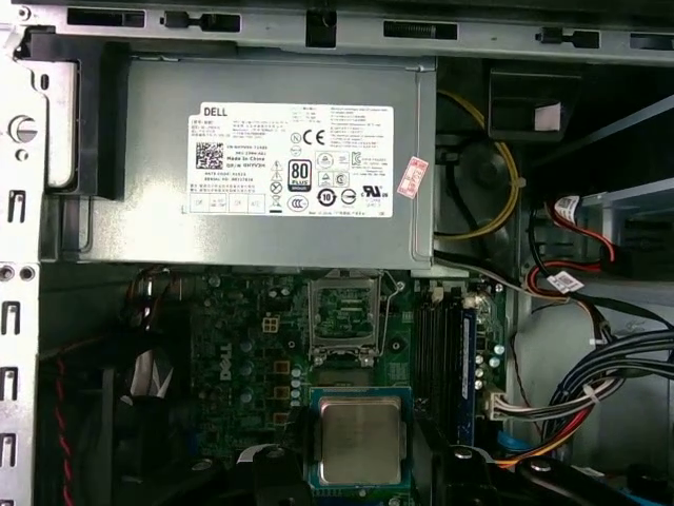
From where the camera is, is the big grey power supply box @ x=264, y=158 the more distant one compared to the spot at x=651, y=136? (Y/N) N.
How far away does the cpu @ x=360, y=441 sit from the point where this was shot in centimetres? Depth: 15.0 centimeters.
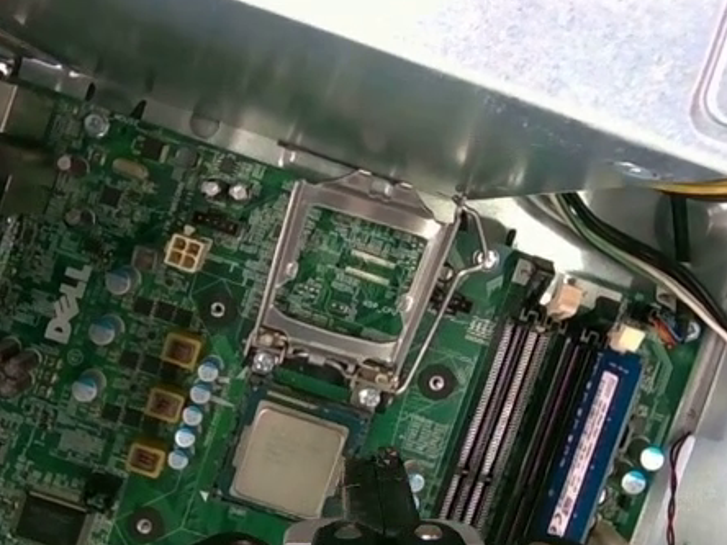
How far away does the cpu @ x=290, y=457 sit from the point where this was shot in centimetres? Depth: 20.9 centimeters.
